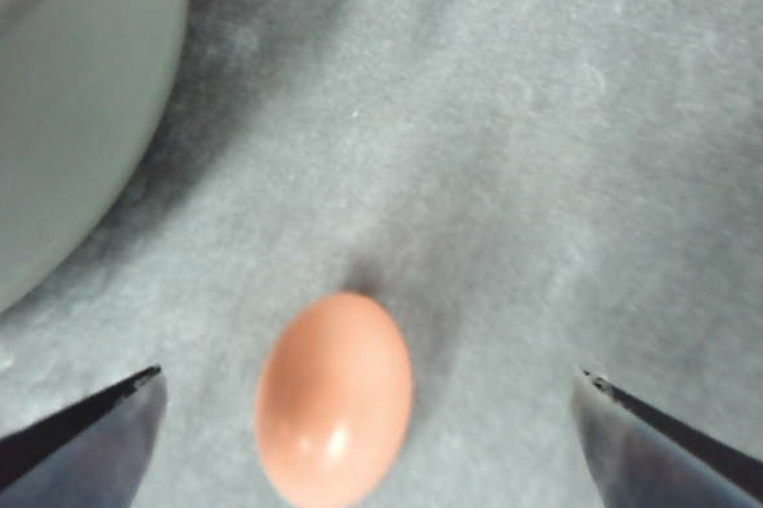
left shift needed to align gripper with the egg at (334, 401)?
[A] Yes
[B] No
[A]
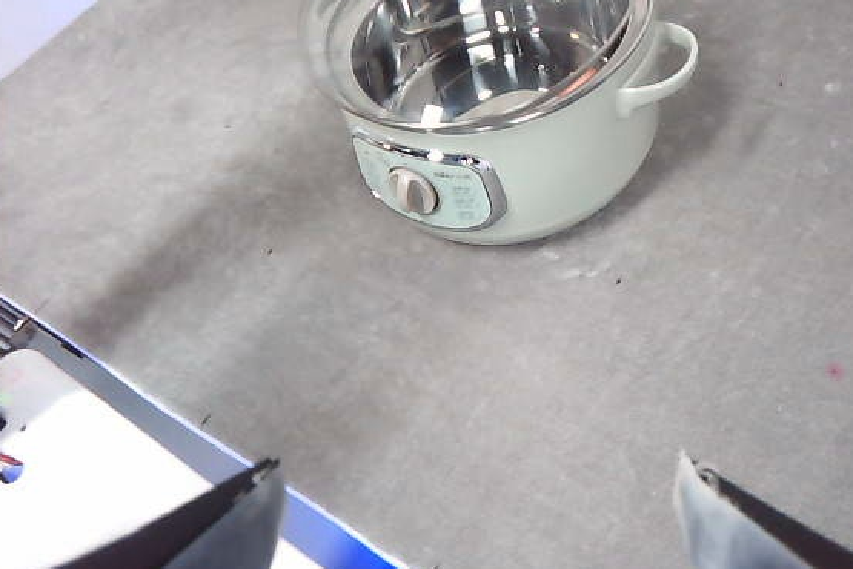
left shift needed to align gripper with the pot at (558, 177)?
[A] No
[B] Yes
[A]
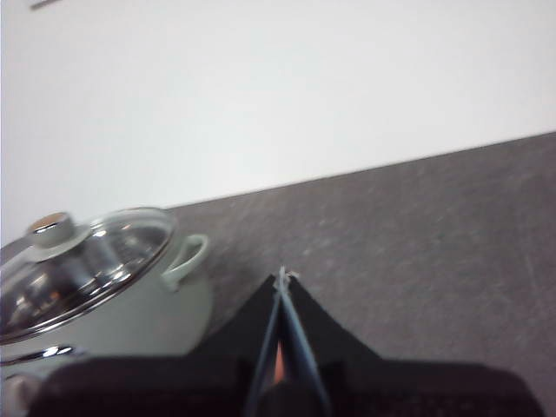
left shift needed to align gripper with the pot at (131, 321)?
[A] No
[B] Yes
[B]
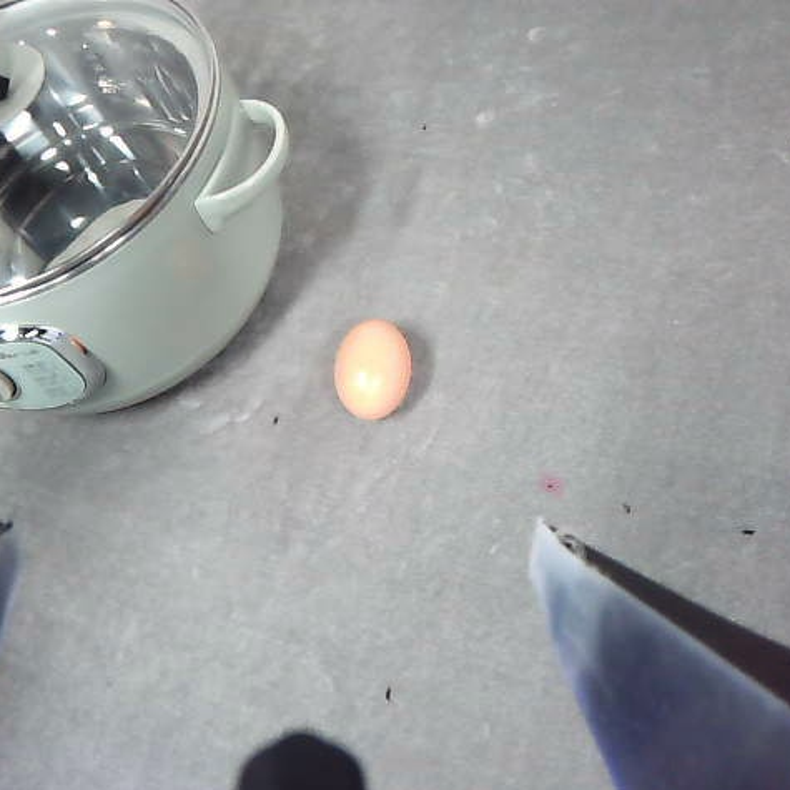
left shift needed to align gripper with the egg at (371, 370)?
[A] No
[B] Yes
[A]
